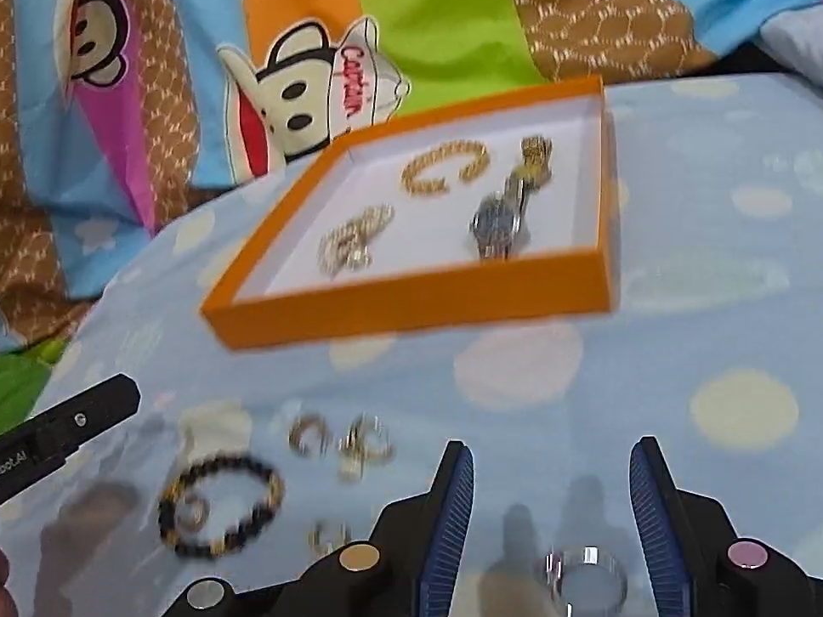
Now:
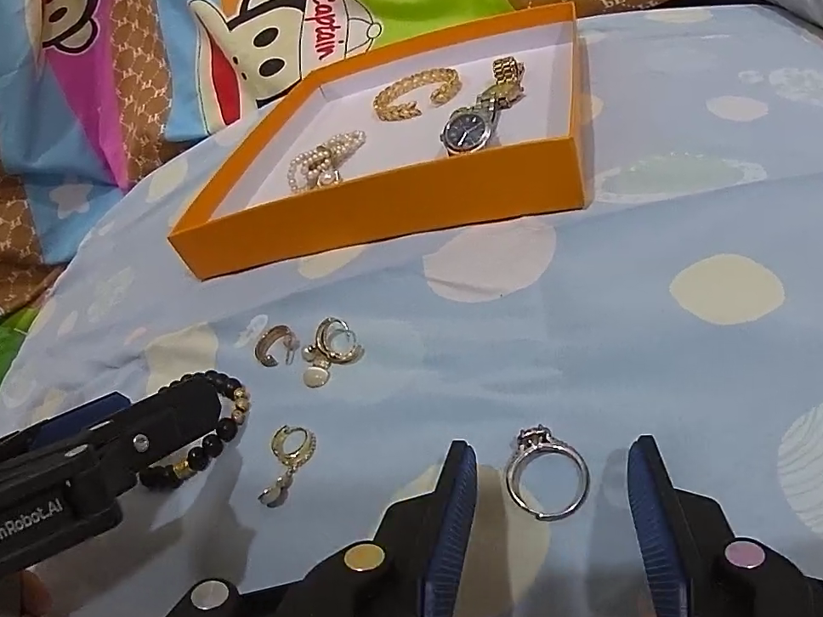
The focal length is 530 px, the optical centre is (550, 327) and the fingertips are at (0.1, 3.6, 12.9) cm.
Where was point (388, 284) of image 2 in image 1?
[419, 383]
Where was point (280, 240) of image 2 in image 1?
[311, 323]
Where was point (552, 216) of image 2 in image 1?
[579, 319]
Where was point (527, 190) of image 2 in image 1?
[555, 293]
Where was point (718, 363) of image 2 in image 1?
[733, 485]
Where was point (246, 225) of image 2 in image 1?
[277, 307]
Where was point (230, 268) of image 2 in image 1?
[261, 343]
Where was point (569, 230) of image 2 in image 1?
[595, 339]
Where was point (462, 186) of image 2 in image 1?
[492, 290]
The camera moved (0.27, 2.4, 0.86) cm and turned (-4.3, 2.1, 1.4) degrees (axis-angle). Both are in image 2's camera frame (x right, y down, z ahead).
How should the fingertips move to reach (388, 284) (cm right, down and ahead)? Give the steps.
Same point in image 1: (419, 383)
Lens distortion: small
Without the rotation = (419, 383) rotated by (4.3, -2.1, -1.4) degrees = (400, 347)
Shift in y = 347 - 284 = 63 px
Pixels from centre = 347 - 327 = 20 px
Depth = (focal length * move down - pixels from centre * move ahead) / shift = (530 * 2.4 - 20 * 0.86) / 63 = (1272 - 17.2) / 63 = 1254.8 / 63 = 19.9 cm
Right of the camera ~ -6.3 cm
Down from the camera ~ -1.7 cm
From the fingertips = (right, down, depth) - fingertips = (-6.3, -1.7, 19.9) - (0.1, 3.6, 12.9) = (-6.4, -5.3, 7.0) cm
Between the fingers? no
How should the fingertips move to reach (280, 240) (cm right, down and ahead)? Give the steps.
Same point in image 1: (311, 323)
Lens distortion: too large to triangulate
Depth ~ 21.4 cm
Right of the camera ~ -12.2 cm
Down from the camera ~ -3.9 cm
From the fingertips = (right, down, depth) - fingertips = (-12.2, -3.9, 21.4) - (0.1, 3.6, 12.9) = (-12.3, -7.5, 8.5) cm
Between the fingers? no
